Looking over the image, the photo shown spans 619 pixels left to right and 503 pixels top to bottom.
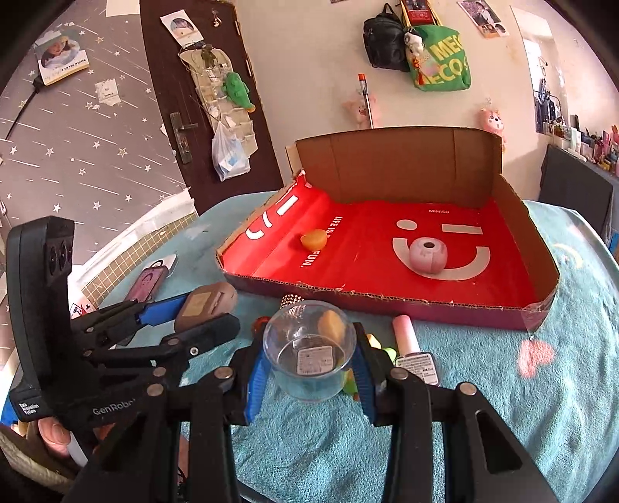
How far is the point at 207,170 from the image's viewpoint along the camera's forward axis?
1020 millimetres

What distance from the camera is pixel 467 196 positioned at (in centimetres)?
32.2

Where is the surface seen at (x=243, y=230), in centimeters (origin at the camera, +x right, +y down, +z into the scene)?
(-9.2, -5.3, 31.5)

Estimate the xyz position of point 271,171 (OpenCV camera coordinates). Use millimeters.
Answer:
(-263, -666, 1512)

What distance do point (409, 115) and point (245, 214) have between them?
3.729ft

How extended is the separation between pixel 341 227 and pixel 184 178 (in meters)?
0.887

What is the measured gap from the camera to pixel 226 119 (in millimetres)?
1017

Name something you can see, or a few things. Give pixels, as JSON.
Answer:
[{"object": "clear cup", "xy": [309, 348]}]

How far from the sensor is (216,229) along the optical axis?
50.6 centimetres

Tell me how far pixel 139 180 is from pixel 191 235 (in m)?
0.436

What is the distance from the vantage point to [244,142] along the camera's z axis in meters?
1.183

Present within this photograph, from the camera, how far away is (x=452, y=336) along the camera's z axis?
0.591 feet

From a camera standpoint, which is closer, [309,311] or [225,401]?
[225,401]

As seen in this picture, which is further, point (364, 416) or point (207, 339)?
point (364, 416)

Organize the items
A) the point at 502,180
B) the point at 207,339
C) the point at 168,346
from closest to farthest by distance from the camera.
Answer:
the point at 168,346 < the point at 207,339 < the point at 502,180

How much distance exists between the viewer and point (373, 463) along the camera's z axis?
118mm

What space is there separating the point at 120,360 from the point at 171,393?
1.95 inches

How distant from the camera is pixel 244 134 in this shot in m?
1.164
